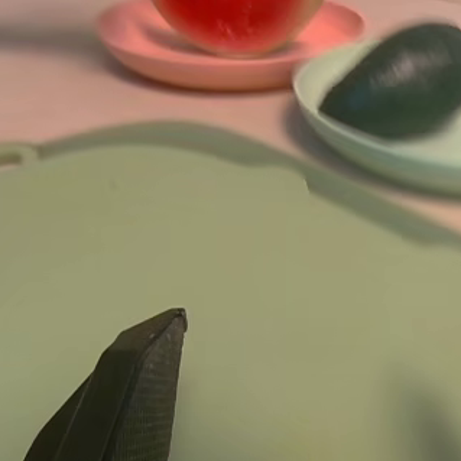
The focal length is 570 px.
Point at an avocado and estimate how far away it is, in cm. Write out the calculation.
Pixel: (411, 84)
Endpoints: (371, 50), (443, 125)
Apparent span = sqrt((443 - 371)^2 + (125 - 50)^2) = 104 px
Actual span ≈ 4.8 cm
Distance from the camera = focal length * actual span / apparent span = 570 * 4.8 / 104 = 26.3 cm
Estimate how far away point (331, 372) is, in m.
0.167
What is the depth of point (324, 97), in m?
0.264
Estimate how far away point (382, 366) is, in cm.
16.9
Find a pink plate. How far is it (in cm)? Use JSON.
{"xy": [138, 35], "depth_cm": 36.4}
